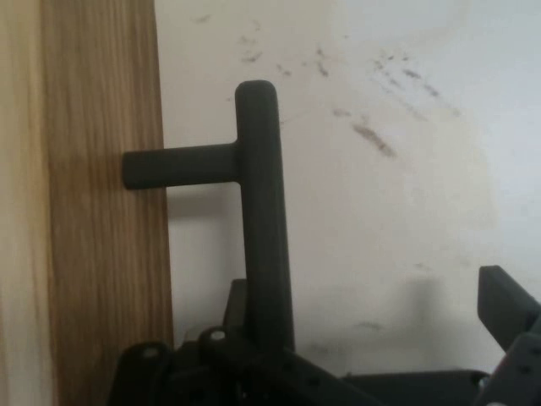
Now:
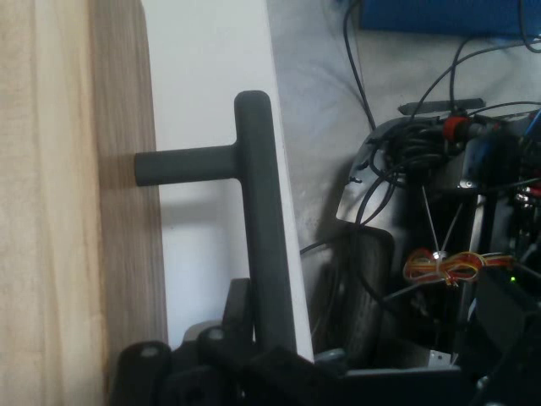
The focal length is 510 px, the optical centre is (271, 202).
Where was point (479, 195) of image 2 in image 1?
out of view
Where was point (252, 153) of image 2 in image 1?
moved
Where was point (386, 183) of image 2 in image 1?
out of view
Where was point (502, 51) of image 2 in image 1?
out of view
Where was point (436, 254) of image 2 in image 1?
out of view
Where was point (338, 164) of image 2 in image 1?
out of view
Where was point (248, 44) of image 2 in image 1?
out of view
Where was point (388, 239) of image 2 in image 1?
out of view
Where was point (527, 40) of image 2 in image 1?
out of view
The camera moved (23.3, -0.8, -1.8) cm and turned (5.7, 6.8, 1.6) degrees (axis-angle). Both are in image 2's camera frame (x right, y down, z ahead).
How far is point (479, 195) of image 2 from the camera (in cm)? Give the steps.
Same point in image 1: out of view, so can't triangulate
Depth by eye: about 53.5 cm
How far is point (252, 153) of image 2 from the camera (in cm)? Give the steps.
Same point in image 1: it moved, so can't triangulate
Depth by eye: about 17.5 cm
